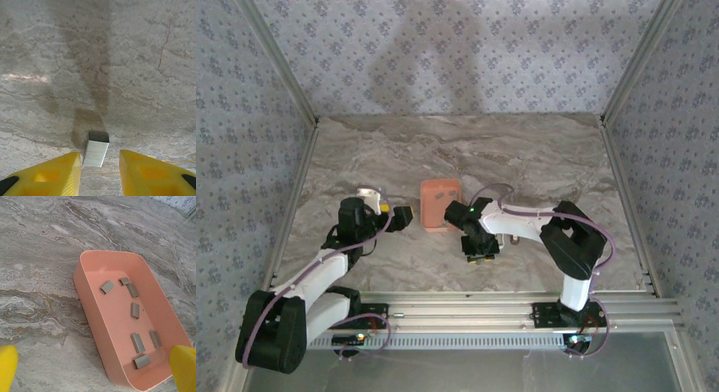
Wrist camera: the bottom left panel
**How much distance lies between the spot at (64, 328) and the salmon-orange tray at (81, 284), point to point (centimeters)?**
Around 6.0 cm

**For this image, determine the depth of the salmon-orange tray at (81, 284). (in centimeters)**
Around 21.0 cm

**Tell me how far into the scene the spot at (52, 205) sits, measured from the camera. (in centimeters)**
Around 30.2 cm

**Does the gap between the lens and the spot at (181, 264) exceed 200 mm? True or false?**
True

